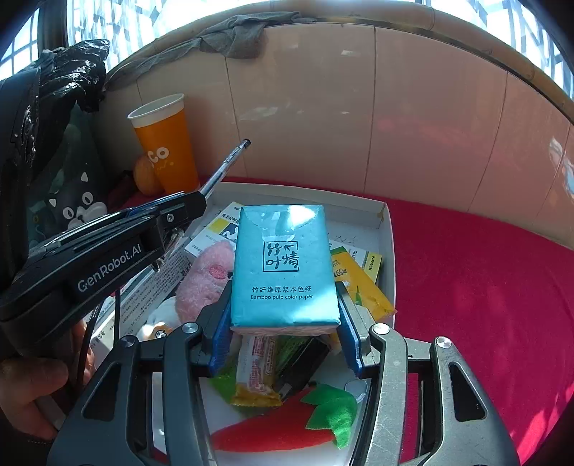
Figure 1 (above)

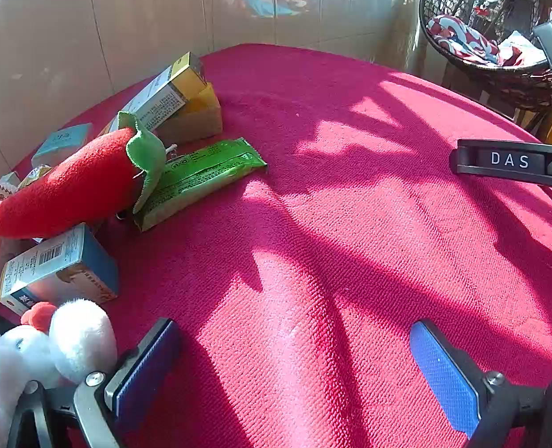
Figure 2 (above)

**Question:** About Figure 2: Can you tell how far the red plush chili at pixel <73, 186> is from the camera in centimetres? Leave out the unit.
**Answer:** 10.2

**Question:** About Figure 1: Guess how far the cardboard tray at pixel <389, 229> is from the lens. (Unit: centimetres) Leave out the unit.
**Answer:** 21.7

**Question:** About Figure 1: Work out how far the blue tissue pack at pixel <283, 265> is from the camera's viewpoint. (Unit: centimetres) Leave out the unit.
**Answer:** 10.4

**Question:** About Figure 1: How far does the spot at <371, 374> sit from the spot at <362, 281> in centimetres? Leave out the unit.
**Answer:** 9.4

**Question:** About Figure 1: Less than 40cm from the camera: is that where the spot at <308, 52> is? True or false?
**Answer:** True.

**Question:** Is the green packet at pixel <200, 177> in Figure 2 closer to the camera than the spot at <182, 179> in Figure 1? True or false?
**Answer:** True.

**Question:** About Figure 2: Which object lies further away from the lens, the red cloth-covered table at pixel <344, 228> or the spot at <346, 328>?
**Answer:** red cloth-covered table at pixel <344, 228>

